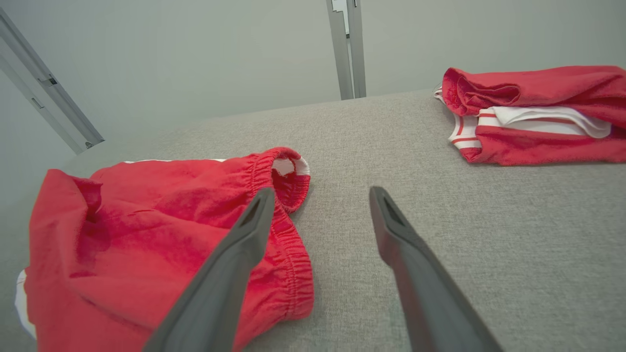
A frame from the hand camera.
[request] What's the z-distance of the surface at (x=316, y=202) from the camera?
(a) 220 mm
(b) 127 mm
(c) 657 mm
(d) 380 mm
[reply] a
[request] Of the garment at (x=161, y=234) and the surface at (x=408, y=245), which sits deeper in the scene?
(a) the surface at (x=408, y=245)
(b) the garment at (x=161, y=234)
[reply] b
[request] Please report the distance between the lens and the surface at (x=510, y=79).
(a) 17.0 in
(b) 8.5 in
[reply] b
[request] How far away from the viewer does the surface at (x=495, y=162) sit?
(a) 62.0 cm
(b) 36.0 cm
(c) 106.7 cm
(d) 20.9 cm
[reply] d
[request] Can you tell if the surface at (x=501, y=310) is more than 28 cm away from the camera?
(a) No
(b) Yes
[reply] a
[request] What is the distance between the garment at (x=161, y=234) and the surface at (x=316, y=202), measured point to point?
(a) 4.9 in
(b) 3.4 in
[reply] a
